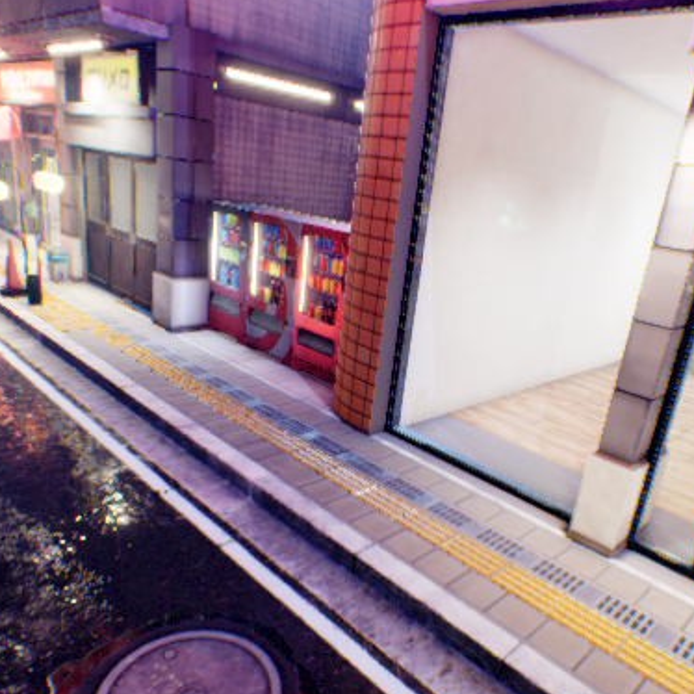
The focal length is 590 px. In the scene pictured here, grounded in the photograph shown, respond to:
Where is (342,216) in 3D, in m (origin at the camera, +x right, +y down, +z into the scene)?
(-0.04, -2.50, 11.83)

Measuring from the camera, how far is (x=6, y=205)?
17.4 metres

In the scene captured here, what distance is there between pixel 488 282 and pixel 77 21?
676cm

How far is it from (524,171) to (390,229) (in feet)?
7.80

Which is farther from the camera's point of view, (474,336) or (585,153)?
(585,153)

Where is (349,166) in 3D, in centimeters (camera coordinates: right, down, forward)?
(10, -340, 1163)

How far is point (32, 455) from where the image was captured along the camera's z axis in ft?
19.7

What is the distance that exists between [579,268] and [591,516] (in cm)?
531

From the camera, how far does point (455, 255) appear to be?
22.6 ft

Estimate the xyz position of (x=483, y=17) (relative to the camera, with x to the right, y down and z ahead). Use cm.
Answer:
(123, -288, 540)

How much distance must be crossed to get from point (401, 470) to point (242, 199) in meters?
6.10

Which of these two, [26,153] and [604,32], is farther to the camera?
[26,153]

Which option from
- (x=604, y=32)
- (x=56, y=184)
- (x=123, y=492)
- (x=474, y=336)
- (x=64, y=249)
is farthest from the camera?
(x=64, y=249)

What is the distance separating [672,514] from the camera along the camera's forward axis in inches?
220

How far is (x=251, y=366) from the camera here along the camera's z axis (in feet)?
28.4

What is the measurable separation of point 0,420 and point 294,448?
128 inches

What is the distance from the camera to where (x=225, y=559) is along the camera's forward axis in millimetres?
4669

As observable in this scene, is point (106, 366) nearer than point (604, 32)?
No

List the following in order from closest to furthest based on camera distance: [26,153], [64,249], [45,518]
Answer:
[45,518] → [64,249] → [26,153]

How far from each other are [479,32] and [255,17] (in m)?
4.75

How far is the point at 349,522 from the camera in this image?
4.95 m

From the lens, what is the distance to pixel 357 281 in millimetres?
6574

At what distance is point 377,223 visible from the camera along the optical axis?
20.4 ft
